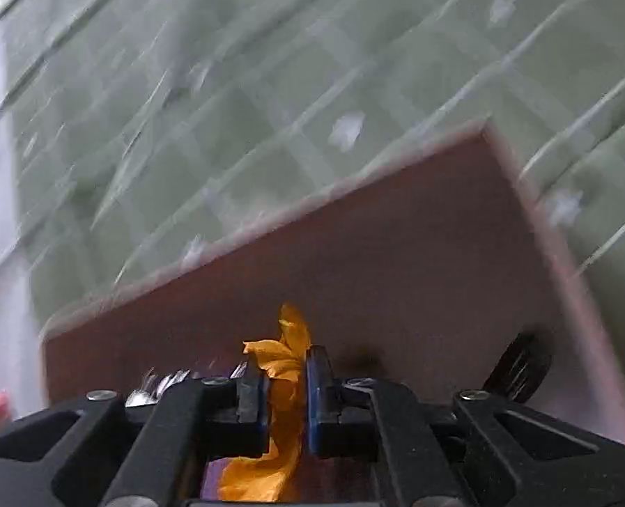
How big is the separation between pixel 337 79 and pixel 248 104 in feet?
0.17

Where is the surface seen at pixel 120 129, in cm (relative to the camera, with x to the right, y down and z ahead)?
(-12.5, -8.1, 31.6)

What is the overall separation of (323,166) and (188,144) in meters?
0.09

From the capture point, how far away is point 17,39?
17.78 inches

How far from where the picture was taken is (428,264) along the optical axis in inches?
7.89

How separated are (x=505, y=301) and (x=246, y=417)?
12.9 centimetres

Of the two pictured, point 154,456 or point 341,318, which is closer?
point 154,456

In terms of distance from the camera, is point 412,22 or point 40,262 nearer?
point 412,22

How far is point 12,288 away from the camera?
0.31 m

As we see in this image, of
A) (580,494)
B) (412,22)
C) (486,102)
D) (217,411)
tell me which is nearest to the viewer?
(580,494)

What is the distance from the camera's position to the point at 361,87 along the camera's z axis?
247 mm

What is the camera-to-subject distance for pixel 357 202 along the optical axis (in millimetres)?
164

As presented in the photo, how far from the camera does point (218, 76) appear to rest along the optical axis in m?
0.29

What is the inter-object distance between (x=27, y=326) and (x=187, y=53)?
204mm

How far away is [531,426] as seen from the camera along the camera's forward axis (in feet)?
0.25

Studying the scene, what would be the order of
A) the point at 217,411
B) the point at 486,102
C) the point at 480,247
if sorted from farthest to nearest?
the point at 486,102, the point at 480,247, the point at 217,411

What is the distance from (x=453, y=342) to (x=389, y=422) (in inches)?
4.75

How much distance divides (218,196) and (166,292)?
0.298ft

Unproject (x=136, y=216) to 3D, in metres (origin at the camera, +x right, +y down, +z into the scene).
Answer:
(-0.099, -0.021, 0.283)

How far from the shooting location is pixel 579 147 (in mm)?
192

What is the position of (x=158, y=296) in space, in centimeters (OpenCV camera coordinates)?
(-5.6, 1.6, 18.3)

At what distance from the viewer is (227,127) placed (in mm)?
275
